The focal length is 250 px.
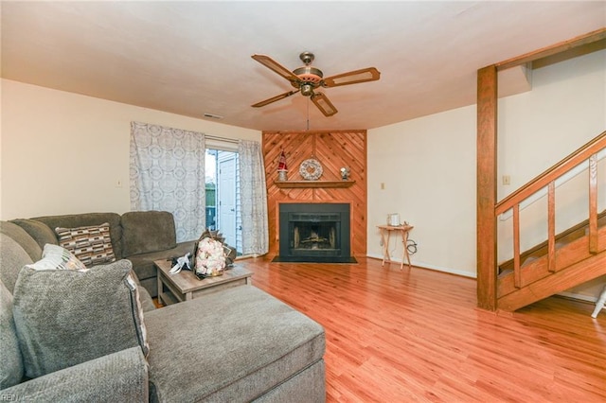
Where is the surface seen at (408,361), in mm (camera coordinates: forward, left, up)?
(1752, -743, -1130)

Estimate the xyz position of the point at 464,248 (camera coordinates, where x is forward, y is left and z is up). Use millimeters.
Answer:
(3555, -2306, -669)

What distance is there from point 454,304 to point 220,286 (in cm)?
240

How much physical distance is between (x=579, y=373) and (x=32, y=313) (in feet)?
9.46

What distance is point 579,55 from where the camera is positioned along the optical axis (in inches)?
104

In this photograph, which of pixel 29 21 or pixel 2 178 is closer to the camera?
pixel 29 21

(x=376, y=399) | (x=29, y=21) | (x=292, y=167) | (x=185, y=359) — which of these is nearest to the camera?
(x=185, y=359)

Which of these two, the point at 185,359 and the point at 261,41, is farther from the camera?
the point at 261,41

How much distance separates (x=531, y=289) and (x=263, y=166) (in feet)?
13.2

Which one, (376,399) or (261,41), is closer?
(376,399)

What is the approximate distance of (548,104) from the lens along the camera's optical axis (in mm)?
2881

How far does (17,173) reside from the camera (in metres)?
2.66

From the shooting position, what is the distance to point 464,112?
350 cm

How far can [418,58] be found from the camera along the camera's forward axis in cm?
224

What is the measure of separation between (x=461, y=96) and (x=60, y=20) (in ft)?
13.0

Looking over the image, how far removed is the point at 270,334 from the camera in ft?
3.98

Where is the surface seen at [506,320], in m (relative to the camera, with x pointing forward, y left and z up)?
(2.29, -1.86, -1.09)

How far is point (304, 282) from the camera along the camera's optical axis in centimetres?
337

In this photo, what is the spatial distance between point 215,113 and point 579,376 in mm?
4465

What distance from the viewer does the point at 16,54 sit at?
2.15 meters

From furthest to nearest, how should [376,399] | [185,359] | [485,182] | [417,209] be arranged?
[417,209] > [485,182] > [376,399] > [185,359]

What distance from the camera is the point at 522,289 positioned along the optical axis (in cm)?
233

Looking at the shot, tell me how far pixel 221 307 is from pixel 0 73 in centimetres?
332
